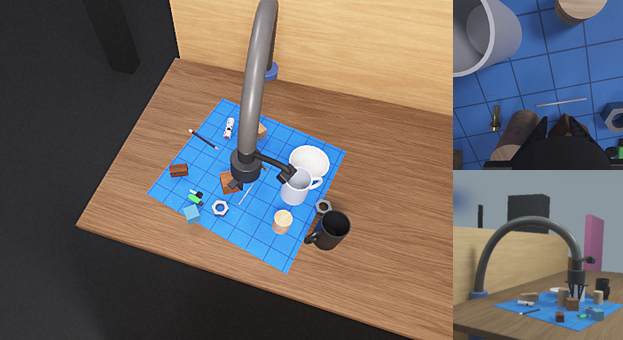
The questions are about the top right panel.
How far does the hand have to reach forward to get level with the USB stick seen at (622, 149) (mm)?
20 millimeters or so.

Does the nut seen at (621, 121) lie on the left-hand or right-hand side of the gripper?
Right, that's it.

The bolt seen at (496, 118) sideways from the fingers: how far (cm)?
Roughly 8.8 centimeters left for the bolt seen at (496, 118).

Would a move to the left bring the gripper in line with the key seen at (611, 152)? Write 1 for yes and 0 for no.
0

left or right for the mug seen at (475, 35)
My answer: left.

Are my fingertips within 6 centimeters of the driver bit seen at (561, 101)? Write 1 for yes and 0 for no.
1

